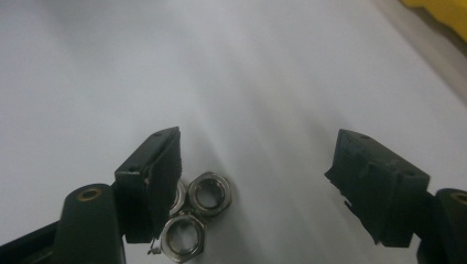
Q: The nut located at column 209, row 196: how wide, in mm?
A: 22 millimetres
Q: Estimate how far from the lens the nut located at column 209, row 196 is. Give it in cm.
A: 12.8 centimetres
